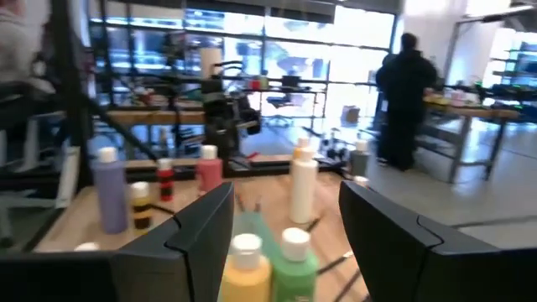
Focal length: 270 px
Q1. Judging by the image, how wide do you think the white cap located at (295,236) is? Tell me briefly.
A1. Around 0.026 meters, I'd say.

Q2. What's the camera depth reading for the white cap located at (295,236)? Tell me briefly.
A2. 0.269 meters or so.

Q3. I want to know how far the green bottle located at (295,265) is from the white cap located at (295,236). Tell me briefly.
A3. About 0.028 meters apart.

